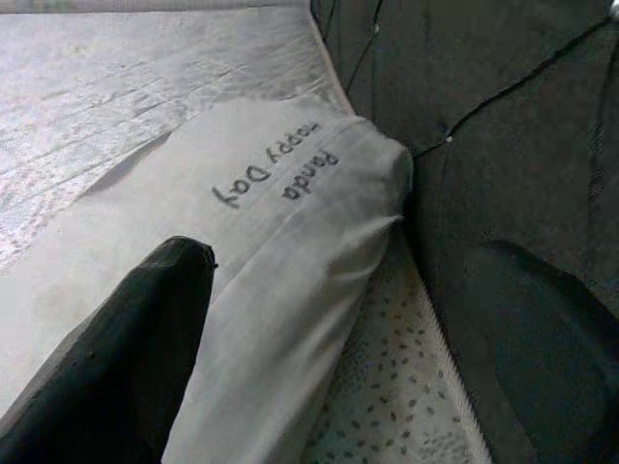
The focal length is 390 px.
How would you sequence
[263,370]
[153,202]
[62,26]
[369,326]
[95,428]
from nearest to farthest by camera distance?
[95,428]
[263,370]
[153,202]
[369,326]
[62,26]

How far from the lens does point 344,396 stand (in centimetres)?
38.3

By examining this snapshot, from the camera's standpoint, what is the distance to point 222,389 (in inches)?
9.77

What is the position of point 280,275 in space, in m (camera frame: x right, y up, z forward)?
(-0.022, -0.036, 0.304)

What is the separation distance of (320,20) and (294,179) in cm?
77.9

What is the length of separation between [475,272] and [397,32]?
471 millimetres

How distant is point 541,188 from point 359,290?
16.5 centimetres

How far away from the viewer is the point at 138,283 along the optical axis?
7.3cm

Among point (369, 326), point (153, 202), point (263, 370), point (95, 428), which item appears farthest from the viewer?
point (369, 326)

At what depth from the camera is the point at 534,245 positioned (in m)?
0.276

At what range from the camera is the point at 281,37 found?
995 millimetres

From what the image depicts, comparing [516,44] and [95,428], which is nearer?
[95,428]

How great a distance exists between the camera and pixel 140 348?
63mm

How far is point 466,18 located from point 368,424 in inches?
14.68

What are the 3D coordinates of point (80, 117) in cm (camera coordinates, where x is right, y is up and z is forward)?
(-43.7, 21.3, 74.5)

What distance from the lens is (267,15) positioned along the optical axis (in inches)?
42.95

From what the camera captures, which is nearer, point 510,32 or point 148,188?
point 510,32

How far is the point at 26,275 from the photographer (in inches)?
12.05

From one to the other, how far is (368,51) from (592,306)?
2.034 ft

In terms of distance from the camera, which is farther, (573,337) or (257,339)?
(257,339)

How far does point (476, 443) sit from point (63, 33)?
1249 mm

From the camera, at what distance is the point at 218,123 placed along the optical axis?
465 mm

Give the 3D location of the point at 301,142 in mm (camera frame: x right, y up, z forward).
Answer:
(-9, 89, 403)
